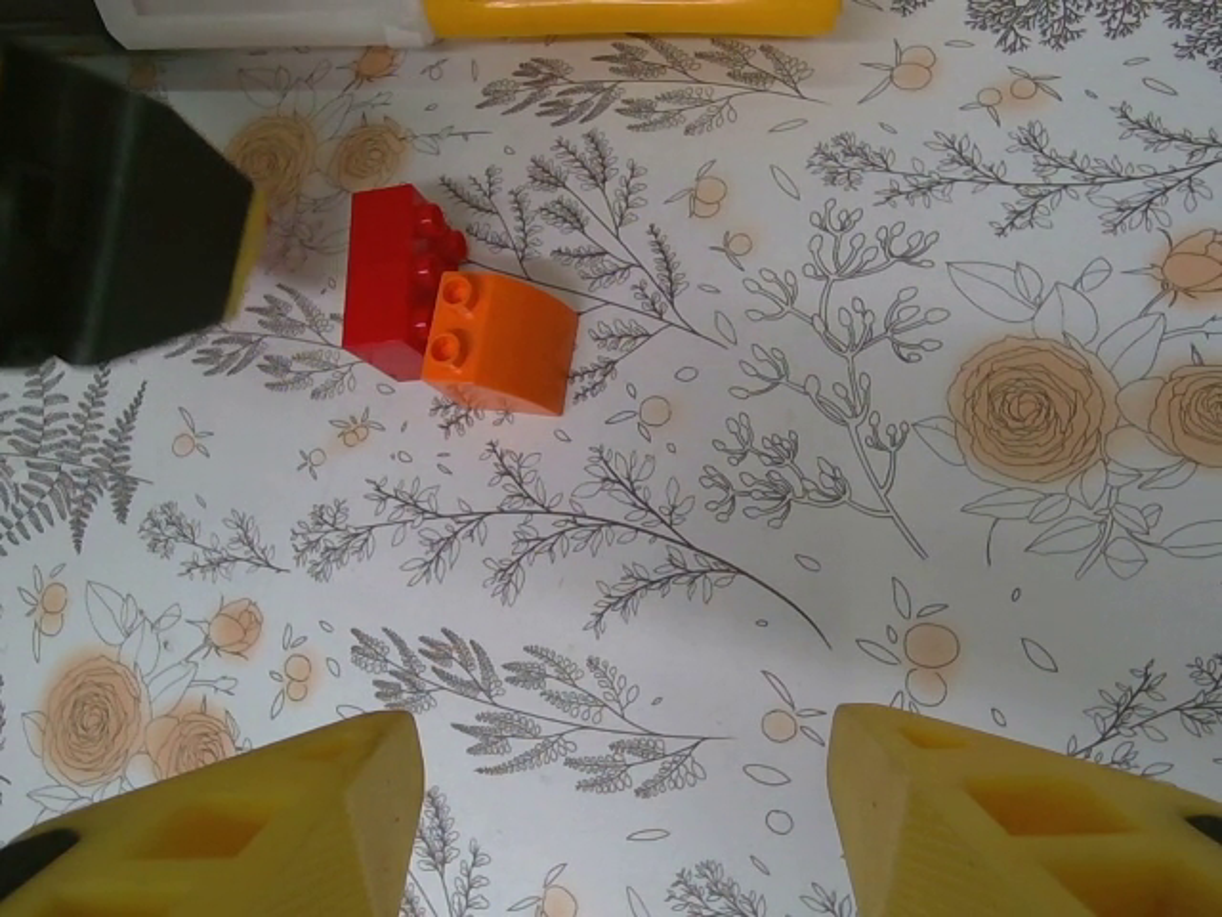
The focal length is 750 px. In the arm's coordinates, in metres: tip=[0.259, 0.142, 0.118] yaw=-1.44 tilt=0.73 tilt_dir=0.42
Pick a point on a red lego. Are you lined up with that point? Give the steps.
Red lego: pixel (401, 239)
Where the gripper would land if it went straight down: (720, 694)
Error right in the picture ≈ -0.079 m
Error up in the picture ≈ 0.122 m
Picture right, in the arm's axes = (cos(yaw), sin(yaw)) = (cos(-1.44), sin(-1.44)) = (0.130, -0.991)
Picture up, in the arm's axes = (-sin(yaw), cos(yaw)) = (0.991, 0.130)
Move = error right × picture right + error up × picture up = -0.079 × (0.130, -0.991) + 0.122 × (0.991, 0.130) = (0.111, 0.094) m
New position = tip + move = (0.259, 0.142) + (0.111, 0.094) = (0.370, 0.236) m
Length of the move = √(0.111² + 0.094²) = 0.145 m
Lined up (within 0.02 m)? 0.145 ≥ 0.02, so no
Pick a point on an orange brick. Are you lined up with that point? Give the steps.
Orange brick: pixel (503, 339)
Where the gripper would land if it went straight down: (720, 694)
Error right in the picture ≈ -0.050 m
Error up in the picture ≈ 0.092 m
Picture right, in the arm's axes = (cos(yaw), sin(yaw)) = (cos(-1.44), sin(-1.44)) = (0.130, -0.991)
Picture up, in the arm's axes = (-sin(yaw), cos(yaw)) = (0.991, 0.130)
Move = error right × picture right + error up × picture up = -0.050 × (0.130, -0.991) + 0.092 × (0.991, 0.130) = (0.085, 0.062) m
New position = tip + move = (0.259, 0.142) + (0.085, 0.062) = (0.344, 0.204) m
Length of the move = √(0.085² + 0.062²) = 0.105 m
Lined up (within 0.02 m)? 0.105 ≥ 0.02, so no
